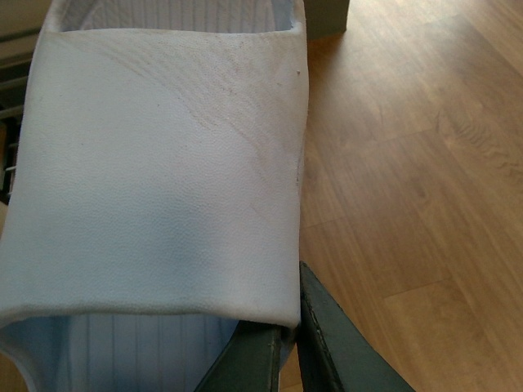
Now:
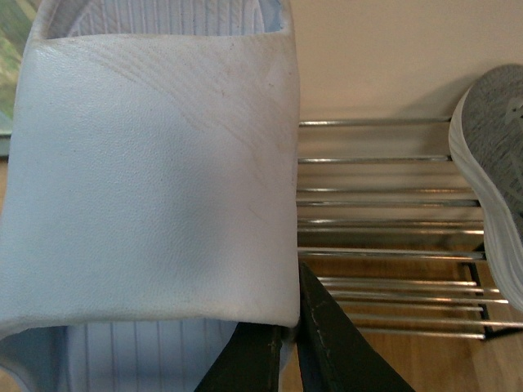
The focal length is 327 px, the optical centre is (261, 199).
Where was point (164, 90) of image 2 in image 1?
moved
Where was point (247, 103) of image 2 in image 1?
moved
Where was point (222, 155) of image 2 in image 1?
moved
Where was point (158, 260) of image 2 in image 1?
moved
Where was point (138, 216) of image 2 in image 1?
moved
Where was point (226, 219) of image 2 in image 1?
moved
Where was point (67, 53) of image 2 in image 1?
moved
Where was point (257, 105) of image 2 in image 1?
moved
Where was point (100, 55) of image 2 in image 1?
moved
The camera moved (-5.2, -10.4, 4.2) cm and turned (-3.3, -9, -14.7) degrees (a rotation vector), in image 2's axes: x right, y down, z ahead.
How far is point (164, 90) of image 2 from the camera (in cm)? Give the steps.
In image 1: it moved, so can't triangulate
Depth by eye: about 7.5 cm
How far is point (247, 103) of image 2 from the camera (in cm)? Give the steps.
In image 1: it moved, so can't triangulate
Depth by eye: about 7.8 cm
